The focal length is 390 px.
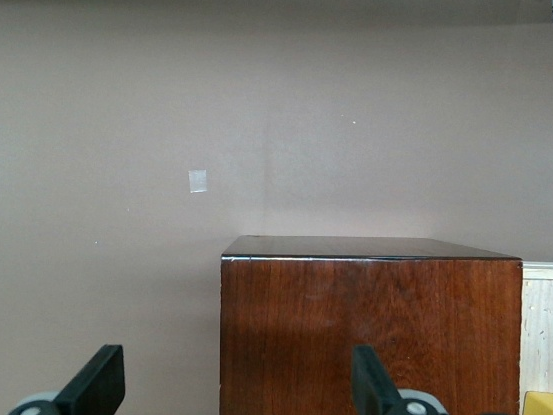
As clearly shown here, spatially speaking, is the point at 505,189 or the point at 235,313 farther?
the point at 505,189

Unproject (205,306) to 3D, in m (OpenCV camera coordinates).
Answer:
(-0.099, 0.137, 0.533)

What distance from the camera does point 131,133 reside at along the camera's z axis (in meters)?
0.530

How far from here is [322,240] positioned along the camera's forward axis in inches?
18.46

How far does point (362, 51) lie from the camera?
539 millimetres

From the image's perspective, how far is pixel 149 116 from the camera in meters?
0.531

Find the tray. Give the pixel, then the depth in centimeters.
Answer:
[549,329], 42.8 centimeters

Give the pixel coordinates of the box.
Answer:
[369,339]

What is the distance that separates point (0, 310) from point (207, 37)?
47.9 centimetres

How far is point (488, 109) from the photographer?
1.787ft

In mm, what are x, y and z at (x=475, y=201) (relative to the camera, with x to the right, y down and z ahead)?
(275, -8, 544)

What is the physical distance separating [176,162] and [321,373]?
338 millimetres

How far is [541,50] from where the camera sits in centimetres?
54.8

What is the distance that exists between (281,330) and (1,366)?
453mm

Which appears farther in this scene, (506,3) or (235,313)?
(506,3)

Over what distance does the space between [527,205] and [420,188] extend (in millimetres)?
151

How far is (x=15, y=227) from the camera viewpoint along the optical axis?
1.722 ft

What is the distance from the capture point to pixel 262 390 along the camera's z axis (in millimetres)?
325

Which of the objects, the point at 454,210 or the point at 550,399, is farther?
the point at 454,210
